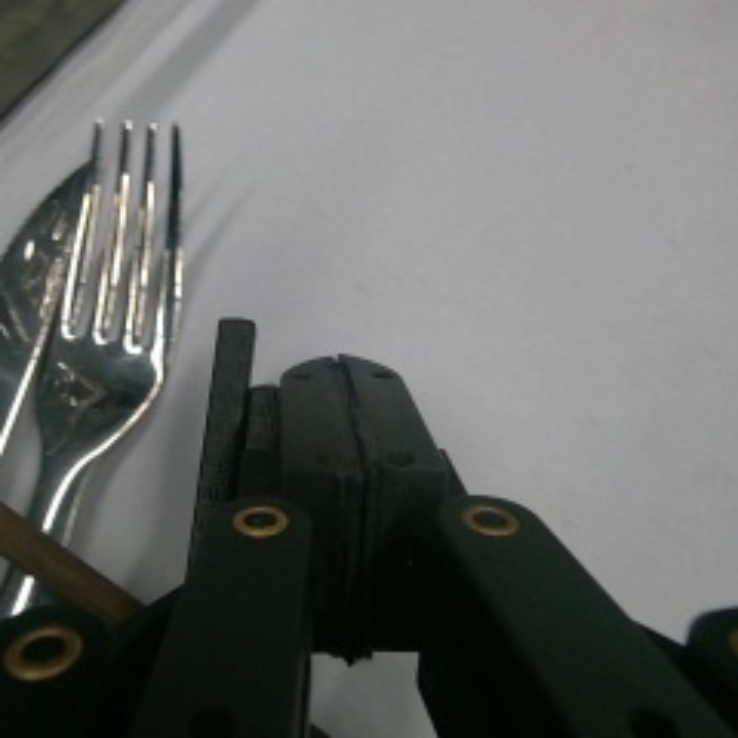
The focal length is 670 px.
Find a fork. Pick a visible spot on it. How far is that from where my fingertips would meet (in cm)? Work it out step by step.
Where the fingertips would meet: at (330, 412), depth ≈ 11.4 cm
Fork: at (118, 318), depth ≈ 13.2 cm
Ahead = object depth − fingertip depth = 13.2 − 11.4 = 1.8 cm
Right of the fingertips ≈ -4.0 cm
Down from the fingertips ≈ -1.7 cm
Straight-line distance = √(ahead² + right² + down²) = √(1.8² + (-4.0)² + (-1.7)²) = 4.7 cm
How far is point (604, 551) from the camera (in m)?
0.11
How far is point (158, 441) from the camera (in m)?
0.12
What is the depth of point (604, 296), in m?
0.14
